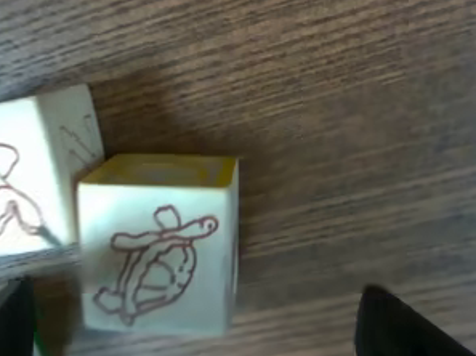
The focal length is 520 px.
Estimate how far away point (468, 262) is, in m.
0.12
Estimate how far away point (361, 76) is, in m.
0.12
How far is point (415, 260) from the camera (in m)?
0.12
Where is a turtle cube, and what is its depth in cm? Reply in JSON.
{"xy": [159, 199], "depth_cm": 9.9}
